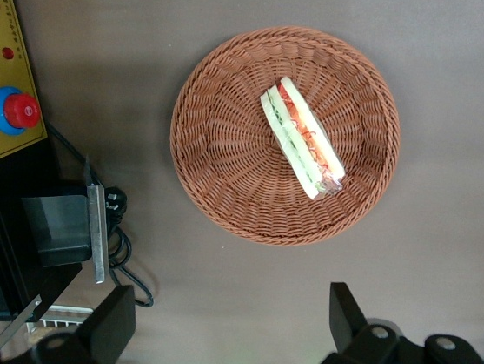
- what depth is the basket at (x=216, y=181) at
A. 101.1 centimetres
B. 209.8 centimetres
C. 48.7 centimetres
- C
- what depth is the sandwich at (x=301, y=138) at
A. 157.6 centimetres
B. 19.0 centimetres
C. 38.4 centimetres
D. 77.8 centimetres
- C
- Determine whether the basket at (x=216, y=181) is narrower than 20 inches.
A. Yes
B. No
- A
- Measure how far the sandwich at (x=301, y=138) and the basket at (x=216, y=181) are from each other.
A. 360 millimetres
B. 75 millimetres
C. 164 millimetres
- C
